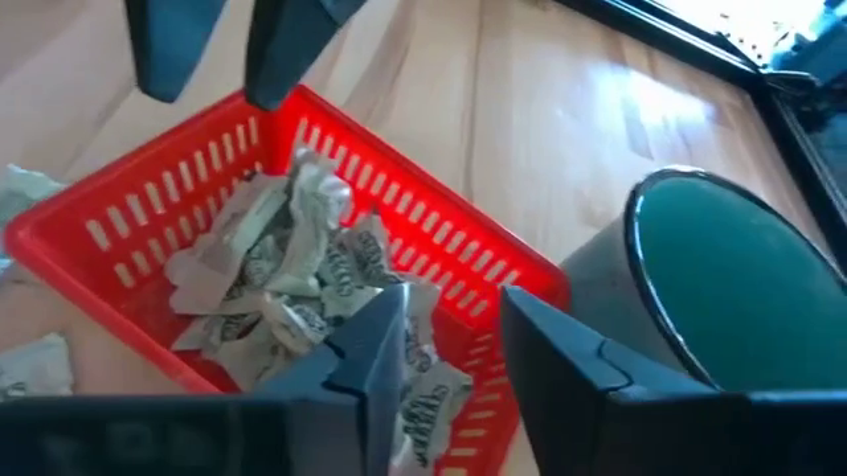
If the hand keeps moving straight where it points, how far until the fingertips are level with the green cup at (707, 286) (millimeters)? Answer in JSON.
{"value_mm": 81}

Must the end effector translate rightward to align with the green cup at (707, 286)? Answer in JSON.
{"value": true}

